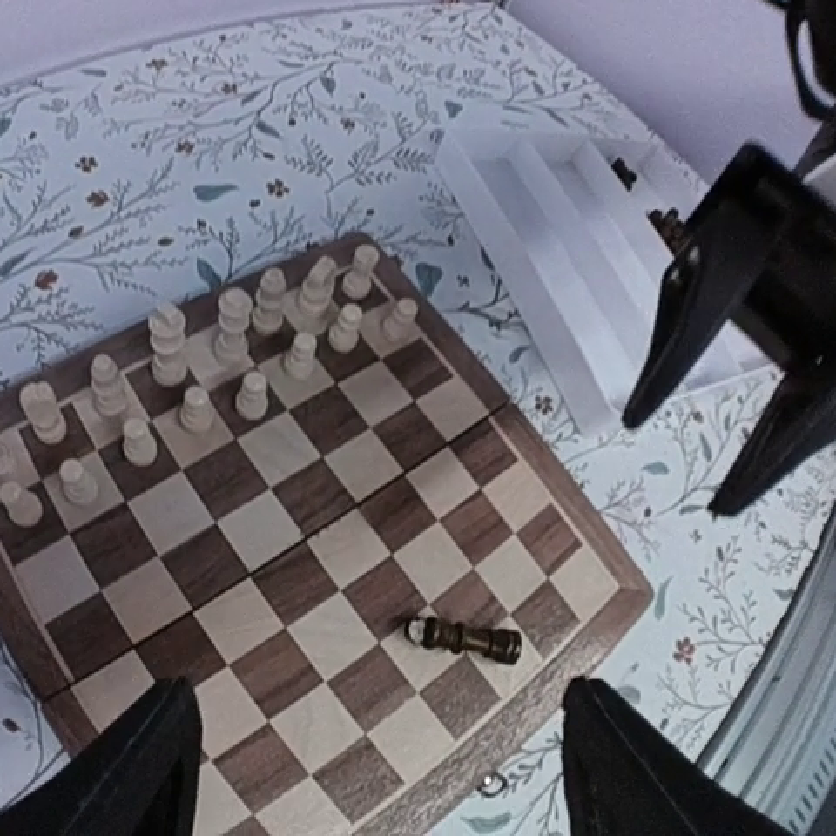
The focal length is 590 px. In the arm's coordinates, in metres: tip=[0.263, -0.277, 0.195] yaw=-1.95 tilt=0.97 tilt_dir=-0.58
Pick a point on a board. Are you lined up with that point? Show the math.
Board: pixel (256, 565)
Spot straight below the gripper: (274, 706)
Error right in the image ≈ -0.011 m
Error up in the image ≈ 0.062 m
Image right, in the arm's axes = (cos(yaw), sin(yaw)) = (cos(-1.95), sin(-1.95)) = (-0.370, -0.929)
Image up, in the arm's axes = (-sin(yaw), cos(yaw)) = (0.929, -0.370)
Move = error right × image right + error up × image up = -0.011 × (-0.370, -0.929) + 0.062 × (0.929, -0.370) = (0.062, -0.013) m
New position = tip + move = (0.263, -0.277) + (0.062, -0.013) = (0.325, -0.290) m
Distance to move = √(0.062² + (-0.013)²) = 0.063 m
Lined up (within 0.02 m)? 0.063 ≥ 0.02, so no
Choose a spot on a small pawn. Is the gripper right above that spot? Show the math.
Small pawn: pixel (21, 504)
Spot straight below the gripper: (274, 706)
Error right in the image ≈ -0.119 m
Error up in the image ≈ 0.073 m
Image right, in the arm's axes = (cos(yaw), sin(yaw)) = (cos(-1.95), sin(-1.95)) = (-0.370, -0.929)
Image up, in the arm's axes = (-sin(yaw), cos(yaw)) = (0.929, -0.370)
Move = error right × image right + error up × image up = -0.119 × (-0.370, -0.929) + 0.073 × (0.929, -0.370) = (0.112, 0.084) m
New position = tip + move = (0.263, -0.277) + (0.112, 0.084) = (0.375, -0.193) m
Distance to move = √(0.112² + 0.084²) = 0.140 m
Lined up (within 0.02 m)? 0.140 ≥ 0.02, so no
